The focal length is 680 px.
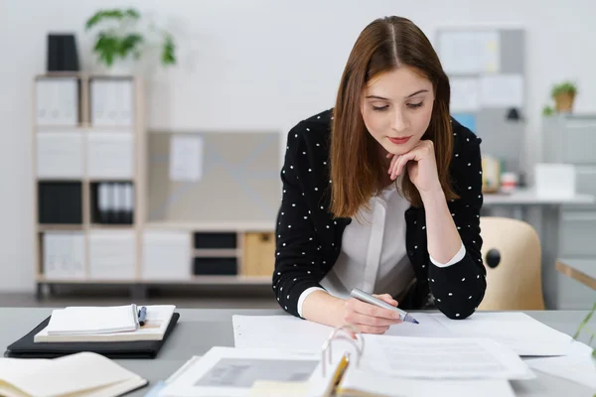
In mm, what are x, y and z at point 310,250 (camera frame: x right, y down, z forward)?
(29, 122, 1592)

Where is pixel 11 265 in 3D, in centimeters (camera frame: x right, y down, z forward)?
(-205, 48, 487)

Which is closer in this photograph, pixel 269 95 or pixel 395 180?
pixel 395 180

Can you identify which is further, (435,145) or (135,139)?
(135,139)

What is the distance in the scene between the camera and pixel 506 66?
478cm

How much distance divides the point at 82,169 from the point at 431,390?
396 centimetres

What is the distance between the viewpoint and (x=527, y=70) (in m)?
4.78

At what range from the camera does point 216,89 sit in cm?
481

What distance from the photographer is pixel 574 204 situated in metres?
4.34

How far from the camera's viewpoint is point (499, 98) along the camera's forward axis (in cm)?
480

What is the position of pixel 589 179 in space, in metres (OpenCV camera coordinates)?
(1.87, -0.12, 4.36)

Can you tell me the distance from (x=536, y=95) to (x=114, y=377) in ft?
14.4

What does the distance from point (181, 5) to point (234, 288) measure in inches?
80.3

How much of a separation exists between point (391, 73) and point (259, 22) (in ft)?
11.6

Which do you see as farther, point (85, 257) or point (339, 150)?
point (85, 257)

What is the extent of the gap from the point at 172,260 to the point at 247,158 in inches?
36.0

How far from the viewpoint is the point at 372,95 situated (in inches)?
55.8

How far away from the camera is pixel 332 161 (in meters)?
1.58

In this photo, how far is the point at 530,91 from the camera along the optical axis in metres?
4.78

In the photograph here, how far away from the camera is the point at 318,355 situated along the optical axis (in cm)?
106

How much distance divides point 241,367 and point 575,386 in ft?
1.61
